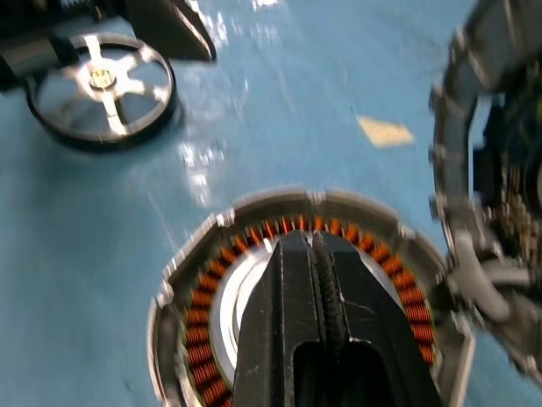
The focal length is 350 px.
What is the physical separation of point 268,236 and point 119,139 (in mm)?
119

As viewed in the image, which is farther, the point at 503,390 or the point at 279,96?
the point at 279,96

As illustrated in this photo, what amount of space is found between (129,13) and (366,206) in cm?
12.0

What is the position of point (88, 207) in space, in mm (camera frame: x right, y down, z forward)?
(-95, 2, 178)

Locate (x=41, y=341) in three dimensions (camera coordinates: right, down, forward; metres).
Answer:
(-0.093, 0.056, 0.137)

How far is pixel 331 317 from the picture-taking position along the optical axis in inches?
2.53

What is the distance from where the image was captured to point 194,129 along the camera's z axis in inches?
8.43

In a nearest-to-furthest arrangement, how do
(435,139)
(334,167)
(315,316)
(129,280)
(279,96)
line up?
(315,316), (435,139), (129,280), (334,167), (279,96)

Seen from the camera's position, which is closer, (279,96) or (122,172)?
(122,172)

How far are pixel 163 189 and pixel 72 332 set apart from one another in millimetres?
79

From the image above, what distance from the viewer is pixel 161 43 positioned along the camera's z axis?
136 millimetres

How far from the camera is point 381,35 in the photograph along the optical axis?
0.285 m

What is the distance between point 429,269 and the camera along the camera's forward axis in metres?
0.114

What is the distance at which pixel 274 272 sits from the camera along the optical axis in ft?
0.250

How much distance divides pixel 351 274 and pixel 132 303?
107 millimetres

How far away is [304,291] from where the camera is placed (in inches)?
2.71

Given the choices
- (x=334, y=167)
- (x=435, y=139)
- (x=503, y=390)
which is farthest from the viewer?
(x=334, y=167)

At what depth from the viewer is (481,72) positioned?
0.079 metres

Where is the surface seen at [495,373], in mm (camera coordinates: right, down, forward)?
(83, 62, 125)

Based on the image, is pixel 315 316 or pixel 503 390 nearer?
pixel 315 316

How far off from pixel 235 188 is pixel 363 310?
0.126m

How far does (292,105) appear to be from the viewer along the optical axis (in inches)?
8.82

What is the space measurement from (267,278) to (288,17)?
0.992 feet
